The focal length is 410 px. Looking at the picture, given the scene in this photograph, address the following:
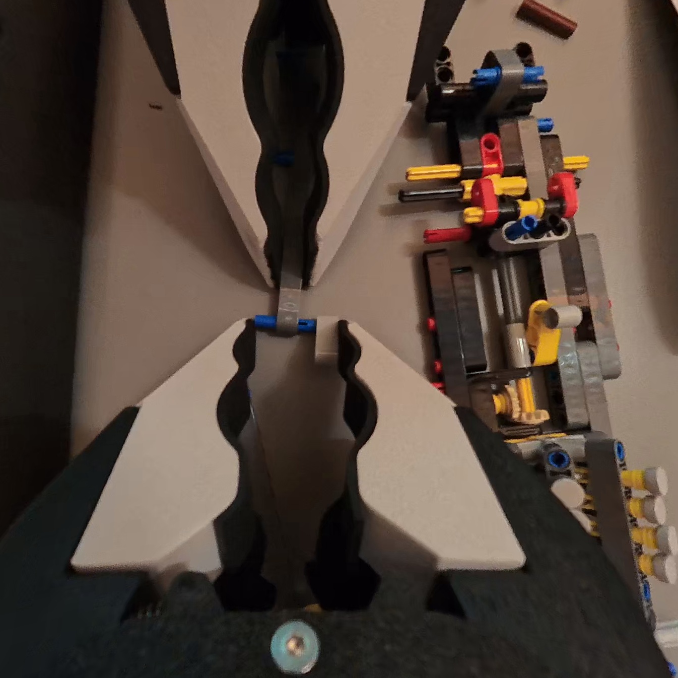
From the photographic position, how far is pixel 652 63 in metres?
0.184

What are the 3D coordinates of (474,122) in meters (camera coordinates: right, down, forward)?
(0.049, -0.080, 0.164)

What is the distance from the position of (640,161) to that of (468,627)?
194mm

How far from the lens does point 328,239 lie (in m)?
0.140

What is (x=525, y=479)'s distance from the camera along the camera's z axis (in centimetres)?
7.8

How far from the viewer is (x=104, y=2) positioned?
0.166 m

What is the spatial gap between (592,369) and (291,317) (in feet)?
0.360

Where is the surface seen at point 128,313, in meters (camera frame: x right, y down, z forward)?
(-0.080, -0.009, 0.148)

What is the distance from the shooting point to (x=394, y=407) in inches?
3.73

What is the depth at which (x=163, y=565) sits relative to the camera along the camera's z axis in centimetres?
5.8

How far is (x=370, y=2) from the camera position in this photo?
0.343 ft

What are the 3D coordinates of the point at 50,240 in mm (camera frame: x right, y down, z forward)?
(-102, -34, 137)

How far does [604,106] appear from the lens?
0.590ft

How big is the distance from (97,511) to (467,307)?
0.132m

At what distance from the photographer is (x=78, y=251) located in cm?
14.6
